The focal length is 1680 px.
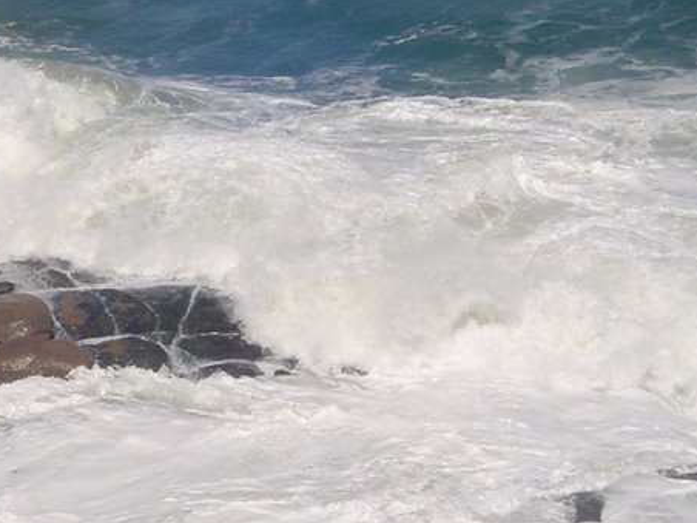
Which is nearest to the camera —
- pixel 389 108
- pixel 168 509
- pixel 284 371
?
pixel 168 509

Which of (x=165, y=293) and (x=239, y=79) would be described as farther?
(x=239, y=79)

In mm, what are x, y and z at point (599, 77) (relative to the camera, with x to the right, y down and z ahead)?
(2642, -1943, 17880)

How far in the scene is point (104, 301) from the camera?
13.9 meters

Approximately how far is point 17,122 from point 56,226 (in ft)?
5.89

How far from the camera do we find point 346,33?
19.2 metres

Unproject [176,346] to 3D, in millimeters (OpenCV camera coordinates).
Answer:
(-1372, 677, 13407)

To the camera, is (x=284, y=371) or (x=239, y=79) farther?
(x=239, y=79)

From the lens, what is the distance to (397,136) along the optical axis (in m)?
16.6

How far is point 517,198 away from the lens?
1515cm

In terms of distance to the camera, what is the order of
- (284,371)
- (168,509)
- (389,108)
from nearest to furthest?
(168,509), (284,371), (389,108)

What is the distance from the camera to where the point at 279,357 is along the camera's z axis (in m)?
13.4

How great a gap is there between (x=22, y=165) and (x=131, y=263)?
80.2 inches

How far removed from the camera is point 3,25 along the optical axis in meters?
19.1

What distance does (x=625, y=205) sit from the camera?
15125mm

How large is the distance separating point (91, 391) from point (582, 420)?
3662mm

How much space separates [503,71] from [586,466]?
7170mm

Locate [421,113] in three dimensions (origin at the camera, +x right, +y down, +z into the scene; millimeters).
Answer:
(748, -1513, 17192)

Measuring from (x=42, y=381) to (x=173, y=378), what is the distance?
1.01 m

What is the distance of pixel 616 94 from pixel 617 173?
6.56 ft

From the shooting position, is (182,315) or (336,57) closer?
(182,315)

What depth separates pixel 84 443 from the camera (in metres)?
12.0

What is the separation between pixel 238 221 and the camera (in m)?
14.9
